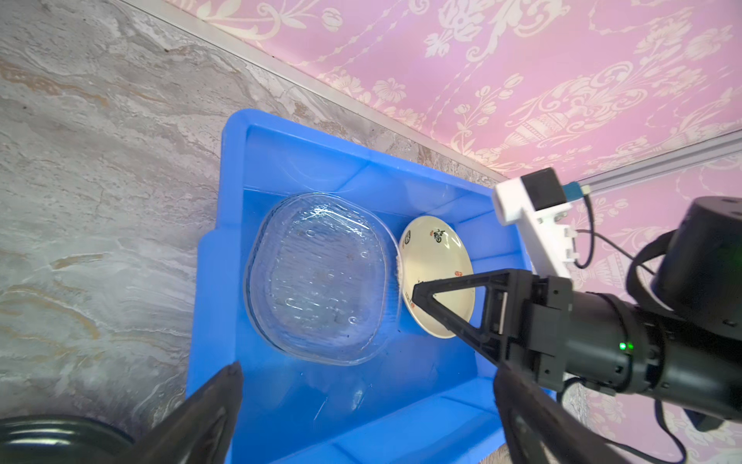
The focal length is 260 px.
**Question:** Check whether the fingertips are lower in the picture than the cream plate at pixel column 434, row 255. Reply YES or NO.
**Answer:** YES.

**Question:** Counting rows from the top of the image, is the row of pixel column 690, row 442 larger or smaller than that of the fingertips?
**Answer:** Larger.

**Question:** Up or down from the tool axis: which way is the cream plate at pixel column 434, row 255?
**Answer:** Down.

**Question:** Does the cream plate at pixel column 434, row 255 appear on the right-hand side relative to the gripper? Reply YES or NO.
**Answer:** YES.

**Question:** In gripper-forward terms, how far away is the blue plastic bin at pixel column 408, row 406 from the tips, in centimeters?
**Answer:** 11.3 cm.

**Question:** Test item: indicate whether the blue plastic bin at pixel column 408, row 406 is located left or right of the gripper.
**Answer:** Right.

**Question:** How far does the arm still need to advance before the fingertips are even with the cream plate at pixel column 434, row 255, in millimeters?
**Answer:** 255 mm.

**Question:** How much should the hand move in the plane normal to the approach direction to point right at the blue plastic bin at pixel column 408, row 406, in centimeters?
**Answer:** 4.7 cm right; 20.8 cm down.

